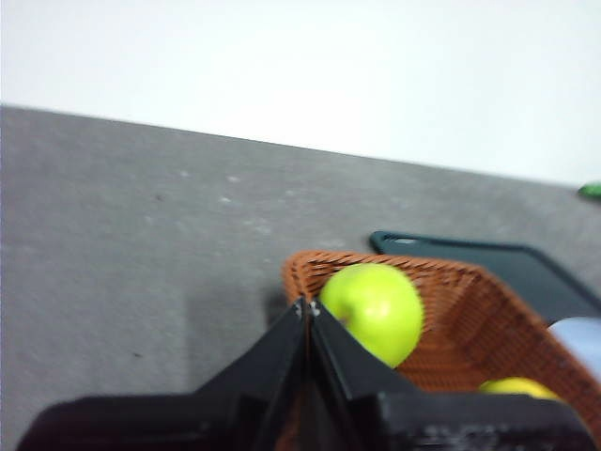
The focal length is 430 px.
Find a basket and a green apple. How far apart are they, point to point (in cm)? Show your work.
Basket: pixel (470, 320), depth ≈ 36.7 cm
Green apple: pixel (375, 311), depth ≈ 26.7 cm
Gap in the image plane ≈ 10.1 cm
Depth gap = 36.7 - 26.7 = 10.0 cm
Total distance = sqrt(gap in the image plane^2 + depth gap^2) = sqrt(10.1^2 + 10.0^2) = 14.2 cm
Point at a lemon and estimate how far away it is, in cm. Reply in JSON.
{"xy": [518, 385], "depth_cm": 25.7}
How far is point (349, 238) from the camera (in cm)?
52.3
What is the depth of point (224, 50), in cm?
69.2
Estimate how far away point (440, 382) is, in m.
0.318
